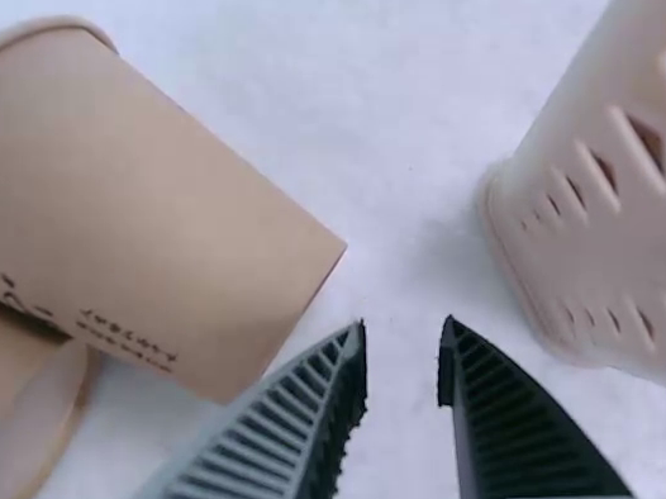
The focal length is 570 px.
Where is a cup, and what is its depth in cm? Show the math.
Location: (133, 248)
Edge pixels: (34, 314), (199, 123)
Span in the image = √((199 - 34)² + (314 - 123)²) = 252 px
Physical span ≈ 5.6 cm
Distance = focal length · physical span / span in the image = 570 · 5.6 / 252 = 12.7 cm
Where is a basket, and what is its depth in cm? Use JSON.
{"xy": [664, 188], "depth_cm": 8.3}
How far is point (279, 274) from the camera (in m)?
0.129
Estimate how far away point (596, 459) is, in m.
0.092
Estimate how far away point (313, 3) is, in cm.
18.2
